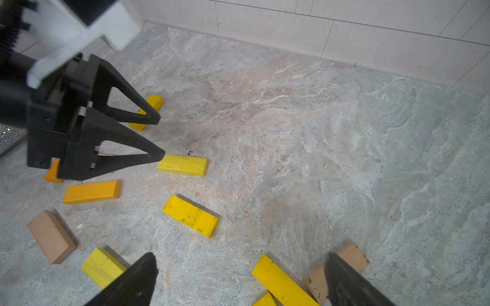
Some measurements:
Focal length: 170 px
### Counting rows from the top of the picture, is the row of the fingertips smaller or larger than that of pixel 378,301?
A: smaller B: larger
A

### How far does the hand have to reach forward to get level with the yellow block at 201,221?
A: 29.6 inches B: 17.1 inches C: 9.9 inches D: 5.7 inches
D

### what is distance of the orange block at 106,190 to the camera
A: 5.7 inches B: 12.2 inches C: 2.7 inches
B

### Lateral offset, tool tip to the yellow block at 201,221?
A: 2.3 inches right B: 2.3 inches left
B

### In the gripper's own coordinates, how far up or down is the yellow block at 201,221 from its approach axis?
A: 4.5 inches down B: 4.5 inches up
A

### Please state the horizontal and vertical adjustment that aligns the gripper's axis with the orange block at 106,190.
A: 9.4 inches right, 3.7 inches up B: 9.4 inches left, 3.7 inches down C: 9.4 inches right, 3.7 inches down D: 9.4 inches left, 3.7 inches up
B

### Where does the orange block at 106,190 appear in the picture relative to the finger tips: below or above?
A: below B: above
B

